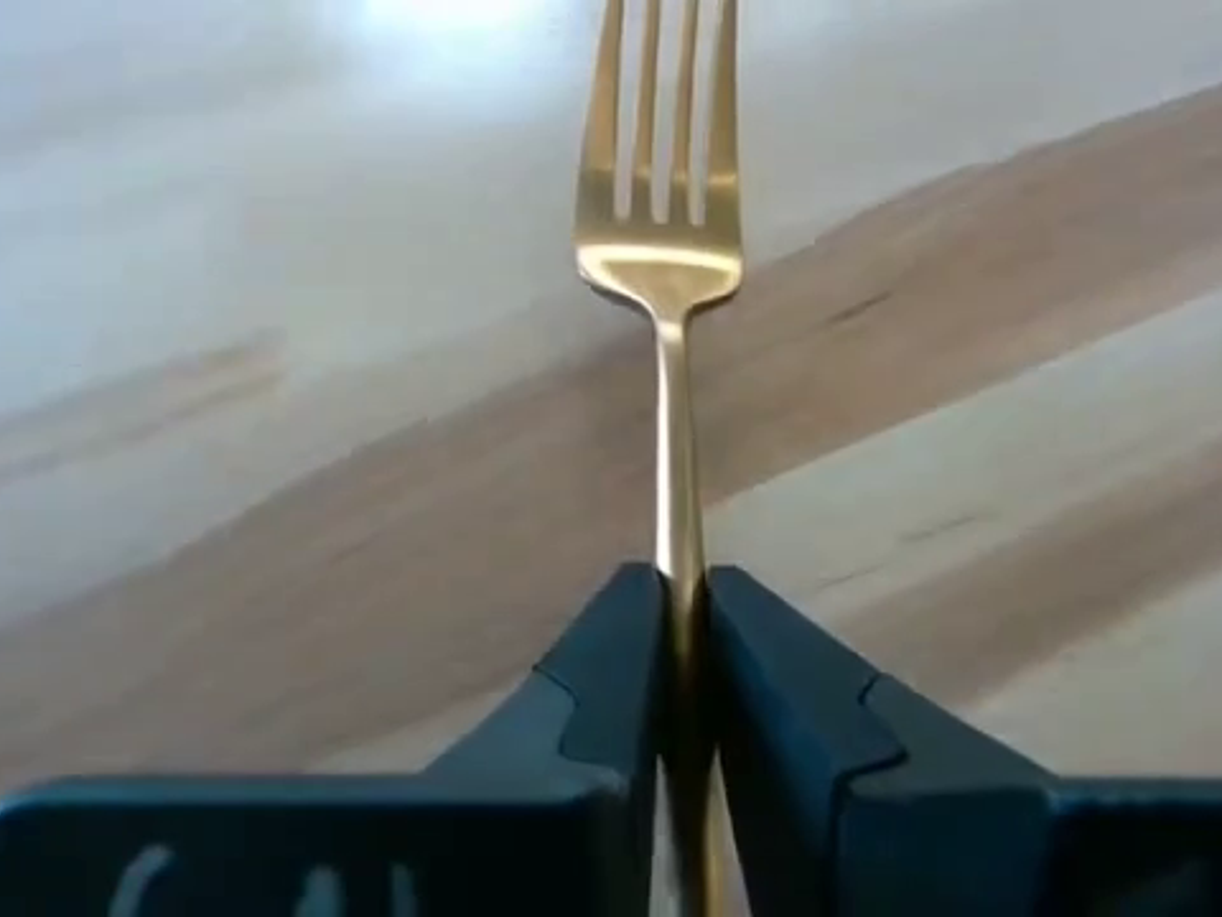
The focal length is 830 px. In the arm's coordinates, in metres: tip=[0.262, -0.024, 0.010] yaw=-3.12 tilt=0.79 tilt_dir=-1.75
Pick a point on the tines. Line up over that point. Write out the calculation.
Tines: pixel (645, 123)
Spot straight below the gripper: (672, 629)
Error right in the image ~ -0.005 m
Error up in the image ~ 0.083 m
Image right, in the arm's axes = (cos(yaw), sin(yaw)) = (cos(-3.12), sin(-3.12)) = (-1.000, -0.022)
Image up, in the arm's axes = (-sin(yaw), cos(yaw)) = (0.022, -1.000)
Move = error right * image right + error up * image up = -0.005 * (-1.000, -0.022) + 0.083 * (0.022, -1.000) = (0.007, -0.083) m
Target = tip + move = (0.262, -0.024) + (0.007, -0.083) = (0.269, -0.107) m
Length of the move = sqrt(0.007**2 + (-0.083)**2) = 0.083 m
Lined up already (within 0.02 m)? 0.083 >= 0.02, so no
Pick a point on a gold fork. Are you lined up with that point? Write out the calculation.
Gold fork: pixel (665, 243)
Spot straight below the gripper: (672, 629)
Error right in the image ~ -0.003 m
Error up in the image ~ 0.058 m
Image right, in the arm's axes = (cos(yaw), sin(yaw)) = (cos(-3.12), sin(-3.12)) = (-1.000, -0.022)
Image up, in the arm's axes = (-sin(yaw), cos(yaw)) = (0.022, -1.000)
Move = error right * image right + error up * image up = -0.003 * (-1.000, -0.022) + 0.058 * (0.022, -1.000) = (0.004, -0.058) m
Target = tip + move = (0.262, -0.024) + (0.004, -0.058) = (0.266, -0.082) m
Length of the move = sqrt(0.004**2 + (-0.058)**2) = 0.058 m
Lined up (within 0.02 m)? 0.058 >= 0.02, so no
